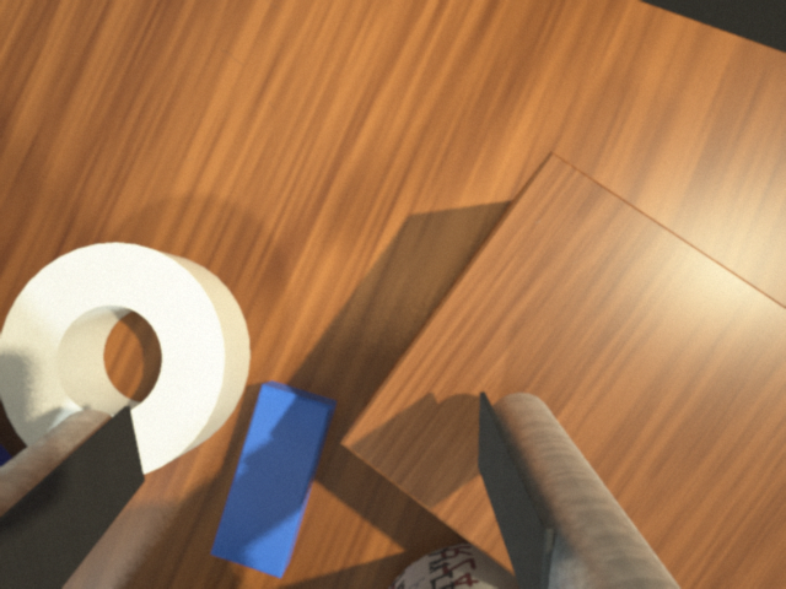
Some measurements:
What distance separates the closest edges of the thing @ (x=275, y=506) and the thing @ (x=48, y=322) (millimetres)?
8 mm.

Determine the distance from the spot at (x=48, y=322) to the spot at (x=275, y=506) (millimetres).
86 mm.

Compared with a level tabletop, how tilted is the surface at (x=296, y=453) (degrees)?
0°.

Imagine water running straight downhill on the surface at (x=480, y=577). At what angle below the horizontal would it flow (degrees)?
90°.

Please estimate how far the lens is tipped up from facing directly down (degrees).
5°.

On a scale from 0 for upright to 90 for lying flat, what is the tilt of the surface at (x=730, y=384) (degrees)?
90°.

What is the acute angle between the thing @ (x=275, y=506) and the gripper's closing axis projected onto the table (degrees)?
72°.

